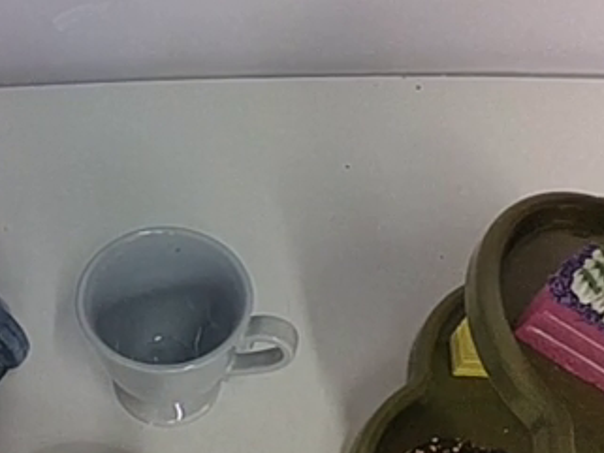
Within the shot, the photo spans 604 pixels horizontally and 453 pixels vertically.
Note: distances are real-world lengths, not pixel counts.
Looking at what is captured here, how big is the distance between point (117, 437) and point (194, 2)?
0.368 m

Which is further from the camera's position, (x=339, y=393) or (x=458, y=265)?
(x=458, y=265)

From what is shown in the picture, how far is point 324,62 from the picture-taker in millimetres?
611

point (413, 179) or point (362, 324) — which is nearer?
point (362, 324)

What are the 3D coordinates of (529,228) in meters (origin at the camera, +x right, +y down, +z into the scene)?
(0.111, 0.002, 0.300)

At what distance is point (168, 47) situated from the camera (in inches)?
22.08

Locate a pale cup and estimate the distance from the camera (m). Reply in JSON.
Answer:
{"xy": [168, 324], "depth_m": 0.361}

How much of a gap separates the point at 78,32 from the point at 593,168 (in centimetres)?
49.2

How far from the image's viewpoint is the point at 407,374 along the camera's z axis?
0.405 metres

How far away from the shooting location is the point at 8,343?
307 millimetres

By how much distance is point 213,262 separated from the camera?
0.335 metres

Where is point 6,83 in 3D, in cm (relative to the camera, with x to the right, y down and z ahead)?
(-27.8, -13.4, 55.1)

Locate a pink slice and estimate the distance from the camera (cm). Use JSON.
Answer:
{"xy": [591, 333], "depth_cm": 23.5}

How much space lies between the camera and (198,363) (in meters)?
0.286

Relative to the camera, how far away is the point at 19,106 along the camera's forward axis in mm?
521

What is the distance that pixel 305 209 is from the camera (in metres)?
0.488

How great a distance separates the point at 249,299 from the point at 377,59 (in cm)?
38.0

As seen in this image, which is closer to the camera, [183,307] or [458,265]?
[183,307]

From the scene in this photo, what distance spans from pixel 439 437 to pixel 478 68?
42.1 cm
